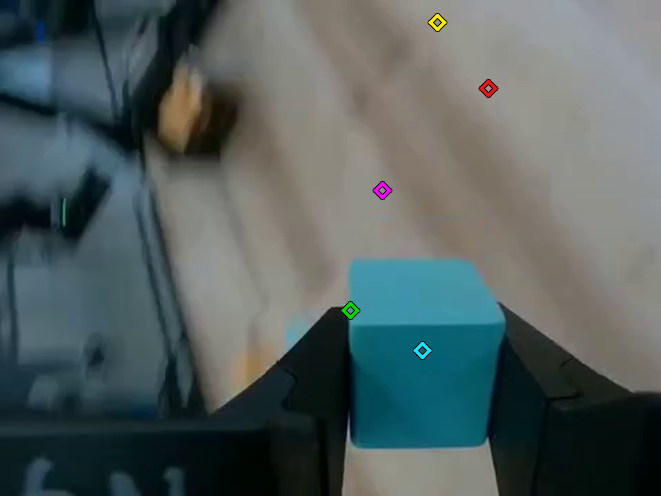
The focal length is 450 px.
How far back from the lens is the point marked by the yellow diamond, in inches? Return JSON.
{"estimate_in": 13.6}

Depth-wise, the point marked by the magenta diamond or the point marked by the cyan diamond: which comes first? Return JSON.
{"estimate": "point marked by the cyan diamond"}

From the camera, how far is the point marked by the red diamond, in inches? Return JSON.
{"estimate_in": 12.2}

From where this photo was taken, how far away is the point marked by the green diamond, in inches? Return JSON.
{"estimate_in": 3.4}

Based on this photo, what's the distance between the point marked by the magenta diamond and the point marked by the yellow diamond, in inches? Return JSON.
{"estimate_in": 5.4}

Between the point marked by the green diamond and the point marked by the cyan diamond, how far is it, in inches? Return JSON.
{"estimate_in": 0.6}

